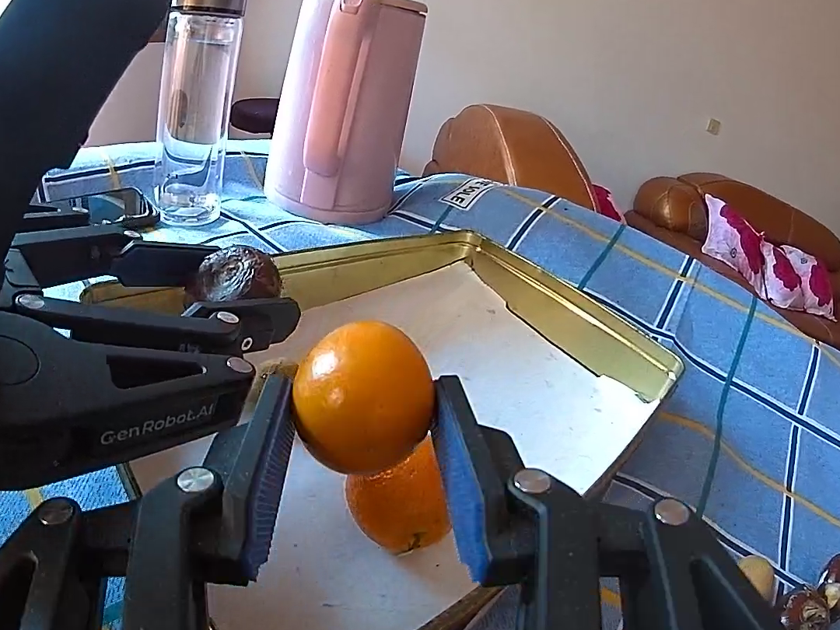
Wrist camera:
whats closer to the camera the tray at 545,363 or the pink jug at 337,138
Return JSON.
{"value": "tray"}

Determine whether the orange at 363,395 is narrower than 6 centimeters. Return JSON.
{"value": true}

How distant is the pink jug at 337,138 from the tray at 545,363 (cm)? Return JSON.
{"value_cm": 23.8}

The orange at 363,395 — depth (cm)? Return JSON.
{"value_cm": 10.3}

